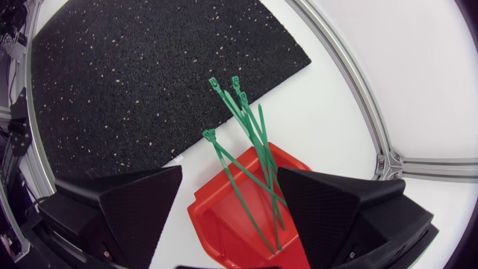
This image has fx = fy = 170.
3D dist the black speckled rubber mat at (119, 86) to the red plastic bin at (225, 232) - 29.6 centimetres
